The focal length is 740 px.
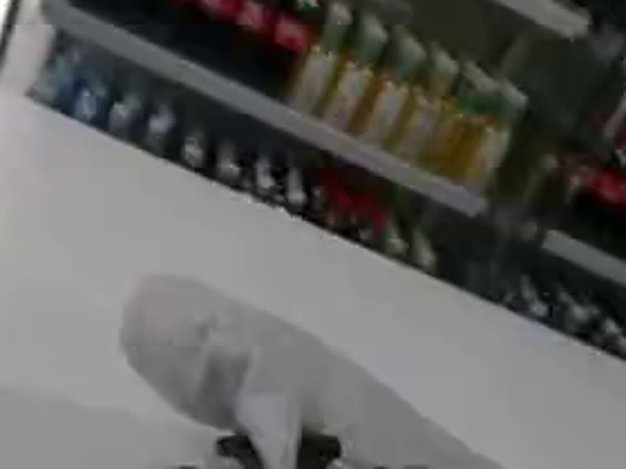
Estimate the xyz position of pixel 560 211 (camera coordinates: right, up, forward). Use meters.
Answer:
(0.425, 0.039, 1.344)

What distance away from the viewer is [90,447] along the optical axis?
28.0cm

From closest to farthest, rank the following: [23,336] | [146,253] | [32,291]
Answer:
[23,336] < [32,291] < [146,253]

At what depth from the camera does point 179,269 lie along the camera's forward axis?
0.449m

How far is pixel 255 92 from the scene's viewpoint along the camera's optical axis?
1315mm

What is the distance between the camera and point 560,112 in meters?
1.368

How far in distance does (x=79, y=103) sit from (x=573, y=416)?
3.486 feet

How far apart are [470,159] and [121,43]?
2.201 ft

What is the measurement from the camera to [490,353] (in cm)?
57.1

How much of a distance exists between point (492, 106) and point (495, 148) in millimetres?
78

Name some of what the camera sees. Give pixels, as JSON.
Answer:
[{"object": "grey shirt", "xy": [253, 358]}]

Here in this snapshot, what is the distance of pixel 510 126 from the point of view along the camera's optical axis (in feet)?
4.656

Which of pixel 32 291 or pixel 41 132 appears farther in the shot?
pixel 41 132

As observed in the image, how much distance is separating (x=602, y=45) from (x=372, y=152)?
1.383 ft

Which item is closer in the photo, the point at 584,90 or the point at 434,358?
the point at 434,358

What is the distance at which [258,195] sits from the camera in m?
1.402

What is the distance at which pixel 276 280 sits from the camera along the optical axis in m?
0.503

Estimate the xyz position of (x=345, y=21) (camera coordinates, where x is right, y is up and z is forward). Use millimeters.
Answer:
(52, 373, 1325)
